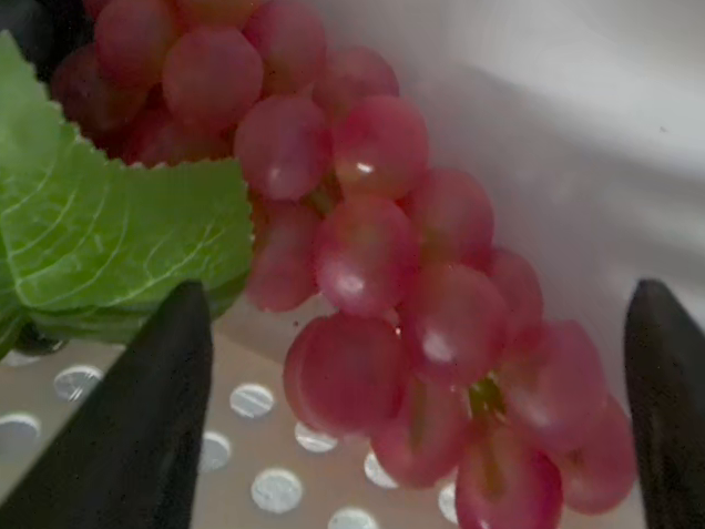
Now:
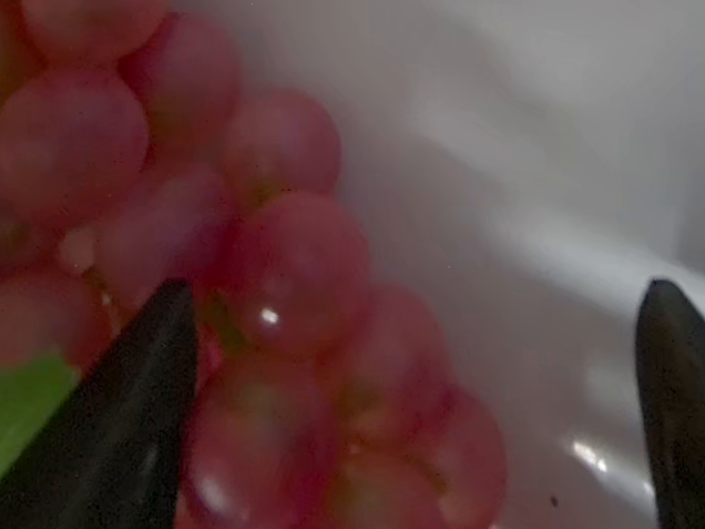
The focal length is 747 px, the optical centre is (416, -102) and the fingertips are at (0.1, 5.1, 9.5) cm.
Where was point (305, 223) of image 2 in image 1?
[382, 111]
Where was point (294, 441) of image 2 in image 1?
[391, 250]
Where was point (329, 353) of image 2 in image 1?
[409, 197]
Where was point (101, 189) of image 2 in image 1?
[239, 98]
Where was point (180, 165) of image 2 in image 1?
[288, 93]
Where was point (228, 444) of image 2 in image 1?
[348, 248]
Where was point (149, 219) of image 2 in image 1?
[272, 125]
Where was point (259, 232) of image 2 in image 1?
[350, 118]
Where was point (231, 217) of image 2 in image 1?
[326, 125]
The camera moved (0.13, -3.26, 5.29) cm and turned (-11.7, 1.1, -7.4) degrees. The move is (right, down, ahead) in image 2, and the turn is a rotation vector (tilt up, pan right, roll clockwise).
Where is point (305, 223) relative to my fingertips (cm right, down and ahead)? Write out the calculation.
In image 1: (382, 111)
Lens distortion: small
With the camera's turn undone = (382, 111) rotated by (11.7, -1.1, 7.4) degrees = (352, -53)
Shift in y = -53 - 223 = -276 px
Pixels from centre = -53 - (-102) = 49 px
Depth = (focal length * move down - pixels from centre * move ahead) / shift = (747 * (-3.26) - 49 * 5.29) / (-276) = (-2435.22 - 259.21) / (-276) = -2694.43 / (-276) = 9.8 cm
Right of the camera ~ -1.5 cm
Down from the camera ~ 4.0 cm
From the fingertips = (right, down, depth) - fingertips = (-1.5, 4.0, 9.8) - (0.1, 5.1, 9.5) = (-1.6, -1.1, 0.3) cm
Between the fingers? maybe
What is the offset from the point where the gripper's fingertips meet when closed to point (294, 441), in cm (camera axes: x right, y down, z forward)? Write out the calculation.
In image 1: (391, 250)
Lens distortion: small
With the camera's turn undone = (391, 250) rotated by (11.7, -1.1, 7.4) degrees = (346, 72)
Shift in y = 72 - 441 = -369 px
Pixels from centre = 72 - (-102) = 174 px
Depth = (focal length * move down - pixels from centre * move ahead) / shift = (747 * (-3.26) - 174 * 5.29) / (-369) = (-2435.22 - 920.46) / (-369) = -3355.68 / (-369) = 9.1 cm
Right of the camera ~ -1.5 cm
Down from the camera ~ 6.2 cm
From the fingertips = (right, down, depth) - fingertips = (-1.5, 6.2, 9.1) - (0.1, 5.1, 9.5) = (-1.6, 1.1, -0.4) cm
Between the fingers? yes
